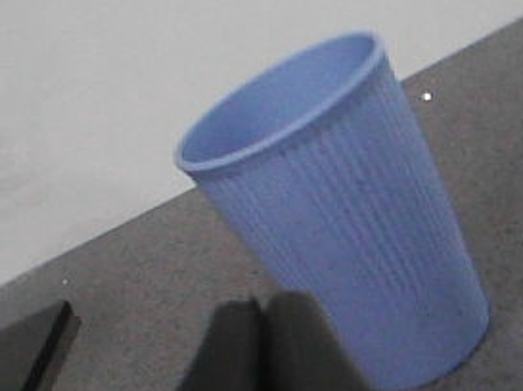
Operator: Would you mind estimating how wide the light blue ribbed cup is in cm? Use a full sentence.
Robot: The real width of the light blue ribbed cup is roughly 6.5 centimeters.
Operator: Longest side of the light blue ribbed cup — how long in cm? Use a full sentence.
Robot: Based on the photo, the length of the light blue ribbed cup is estimated at 12.4 centimeters.
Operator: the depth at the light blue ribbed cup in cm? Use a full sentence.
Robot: The light blue ribbed cup is at a depth of 28.8 centimeters.
